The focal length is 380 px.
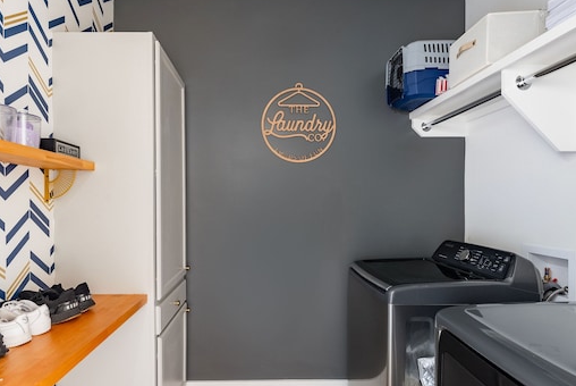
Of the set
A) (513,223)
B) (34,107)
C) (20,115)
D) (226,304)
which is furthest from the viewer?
(226,304)

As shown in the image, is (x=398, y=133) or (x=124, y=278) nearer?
(x=124, y=278)

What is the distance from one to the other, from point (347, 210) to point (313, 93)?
29.9 inches

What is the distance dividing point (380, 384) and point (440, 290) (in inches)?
19.6

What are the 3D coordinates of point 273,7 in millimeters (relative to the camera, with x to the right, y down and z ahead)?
(-92, -1136, 2398)

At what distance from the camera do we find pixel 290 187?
238 cm

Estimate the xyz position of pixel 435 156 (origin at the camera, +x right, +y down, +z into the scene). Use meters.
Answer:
(0.93, -0.23, 2.47)

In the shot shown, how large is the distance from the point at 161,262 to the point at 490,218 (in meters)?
1.78

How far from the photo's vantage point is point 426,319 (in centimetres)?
154

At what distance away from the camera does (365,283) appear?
1.85 m

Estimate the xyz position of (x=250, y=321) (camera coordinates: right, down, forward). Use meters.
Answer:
(-0.24, 0.81, 2.33)

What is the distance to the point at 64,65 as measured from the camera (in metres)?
1.69

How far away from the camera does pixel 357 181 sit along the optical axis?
7.94ft

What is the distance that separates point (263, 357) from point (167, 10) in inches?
87.1

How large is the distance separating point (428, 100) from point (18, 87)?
199cm

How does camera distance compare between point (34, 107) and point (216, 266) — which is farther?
point (216, 266)

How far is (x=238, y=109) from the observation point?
93.3 inches

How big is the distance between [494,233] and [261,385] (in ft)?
5.35

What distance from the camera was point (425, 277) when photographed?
1676 millimetres

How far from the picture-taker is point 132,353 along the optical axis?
5.35 feet

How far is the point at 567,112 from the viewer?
1516 mm

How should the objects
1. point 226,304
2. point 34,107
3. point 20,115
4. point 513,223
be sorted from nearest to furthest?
point 20,115
point 34,107
point 513,223
point 226,304

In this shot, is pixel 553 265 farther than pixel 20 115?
Yes
